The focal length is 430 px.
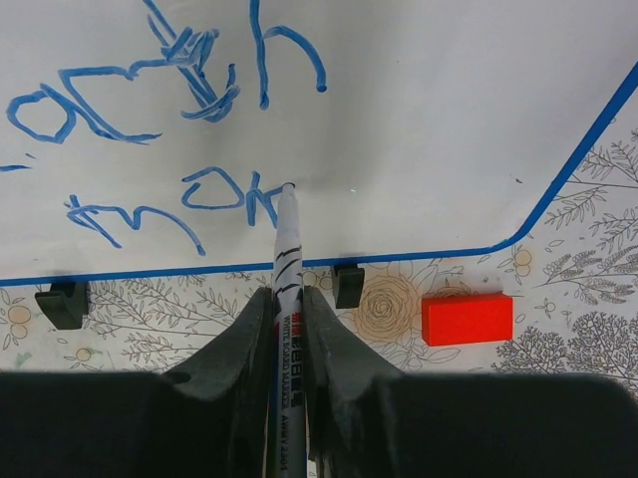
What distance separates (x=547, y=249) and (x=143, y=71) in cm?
24.4

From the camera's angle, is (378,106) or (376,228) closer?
(378,106)

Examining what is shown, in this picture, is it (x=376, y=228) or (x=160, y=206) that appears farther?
(x=376, y=228)

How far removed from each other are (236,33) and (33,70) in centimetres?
6.3

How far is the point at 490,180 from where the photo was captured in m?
0.186

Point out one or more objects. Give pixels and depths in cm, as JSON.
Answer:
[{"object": "marker", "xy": [286, 248], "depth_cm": 15.2}]

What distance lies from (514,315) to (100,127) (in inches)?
9.73

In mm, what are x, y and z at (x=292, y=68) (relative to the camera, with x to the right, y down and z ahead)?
(-8, -53, 134)

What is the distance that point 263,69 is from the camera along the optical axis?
13.3 centimetres

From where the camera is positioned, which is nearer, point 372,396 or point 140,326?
point 372,396

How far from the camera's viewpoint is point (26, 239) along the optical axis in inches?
7.39

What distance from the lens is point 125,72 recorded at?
12.8 cm

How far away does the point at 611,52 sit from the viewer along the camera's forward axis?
14.1cm

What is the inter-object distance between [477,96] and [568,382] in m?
0.133

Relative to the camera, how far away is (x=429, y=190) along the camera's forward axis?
0.614 ft

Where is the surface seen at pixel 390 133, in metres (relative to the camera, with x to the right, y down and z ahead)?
(0.026, -0.038, 0.159)

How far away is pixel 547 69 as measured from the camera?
0.143m

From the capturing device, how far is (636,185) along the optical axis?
0.270 meters
